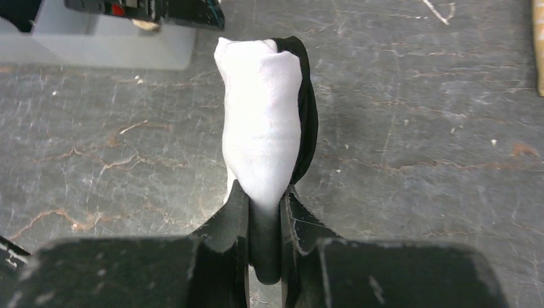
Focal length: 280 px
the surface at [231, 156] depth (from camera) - 0.119 meters
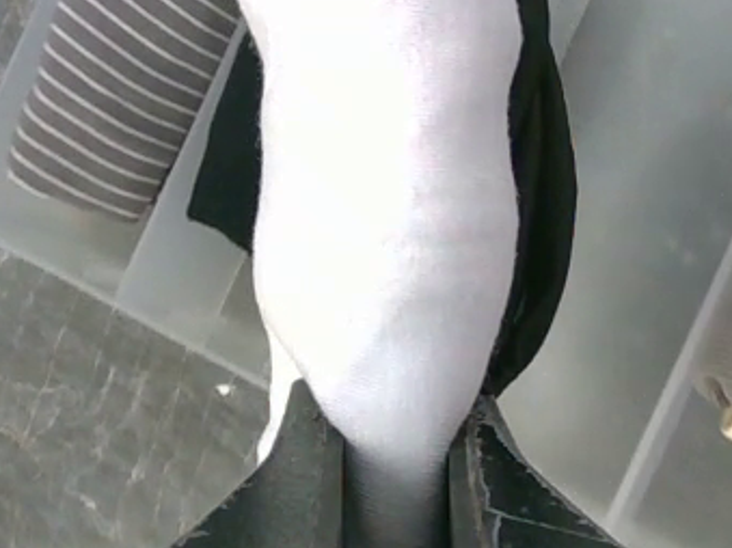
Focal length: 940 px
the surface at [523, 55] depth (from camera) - 0.147 meters
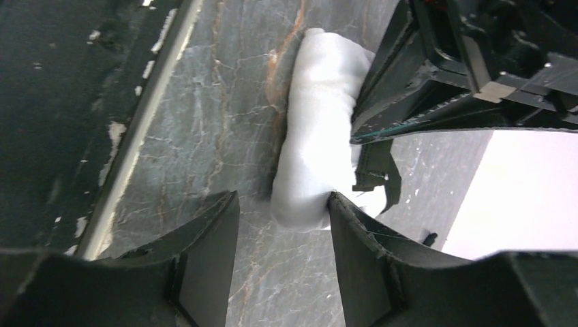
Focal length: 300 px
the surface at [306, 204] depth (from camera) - 0.150 meters
